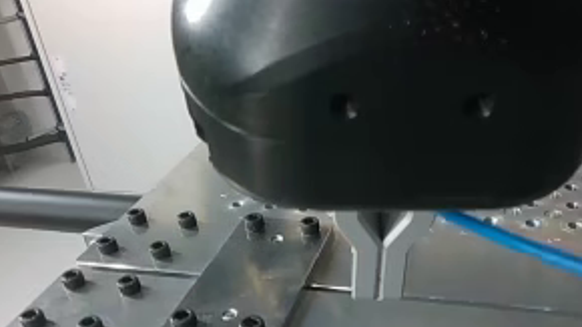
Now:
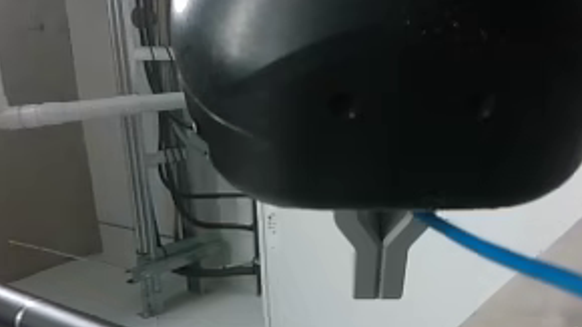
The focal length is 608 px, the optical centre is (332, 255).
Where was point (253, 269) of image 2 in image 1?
[60, 136]
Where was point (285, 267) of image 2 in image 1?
[93, 126]
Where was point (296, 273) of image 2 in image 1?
[105, 130]
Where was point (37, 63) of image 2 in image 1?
out of view
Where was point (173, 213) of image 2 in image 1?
out of view
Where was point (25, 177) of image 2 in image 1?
out of view
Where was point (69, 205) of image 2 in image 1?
out of view
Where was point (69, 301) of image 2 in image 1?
out of view
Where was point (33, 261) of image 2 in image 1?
out of view
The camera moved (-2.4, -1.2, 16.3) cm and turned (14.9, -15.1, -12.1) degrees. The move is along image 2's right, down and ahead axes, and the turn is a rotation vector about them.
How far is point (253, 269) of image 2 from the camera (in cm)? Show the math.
Same point in image 1: (60, 136)
Lens distortion: small
Without the rotation = (60, 136) rotated by (-14.9, 15.1, 12.1) degrees = (251, 265)
Parallax in y = 265 − 269 = -4 px, too small to triangulate
Depth by eye ≈ 204.5 cm
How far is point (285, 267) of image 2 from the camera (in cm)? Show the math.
Same point in image 1: (93, 126)
Lens distortion: small
Without the rotation = (93, 126) rotated by (-14.9, 15.1, 12.1) degrees = (281, 262)
Parallax in y = 262 − 267 = -5 px, too small to triangulate
Depth by eye ≈ 169.9 cm
